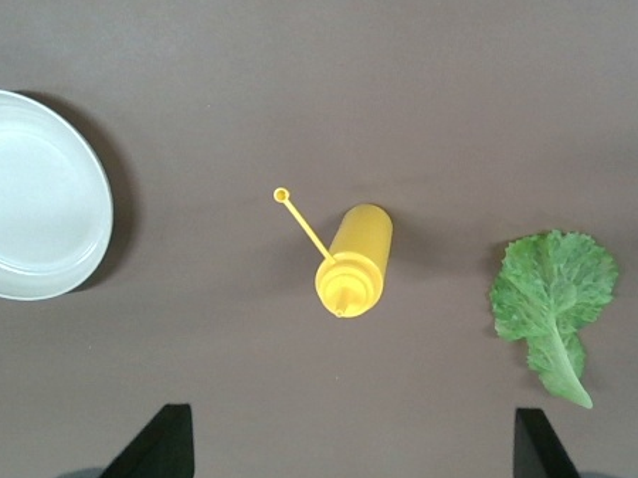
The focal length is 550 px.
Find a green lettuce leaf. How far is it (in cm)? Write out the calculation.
Pixel: (556, 278)
Endpoints: (536, 372), (563, 234)
Apparent size = √((563 - 536)² + (372 - 234)²) = 141 px
Actual size ≈ 13.5 cm
Depth = focal length × actual size / apparent size = 550 × 13.5 / 141 = 52.7 cm
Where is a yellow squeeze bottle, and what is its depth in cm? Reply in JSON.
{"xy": [352, 271], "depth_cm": 36.7}
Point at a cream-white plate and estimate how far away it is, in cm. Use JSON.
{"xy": [24, 190], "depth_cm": 51.4}
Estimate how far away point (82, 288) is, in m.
0.545
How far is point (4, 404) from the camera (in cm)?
58.7
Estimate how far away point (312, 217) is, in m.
0.511
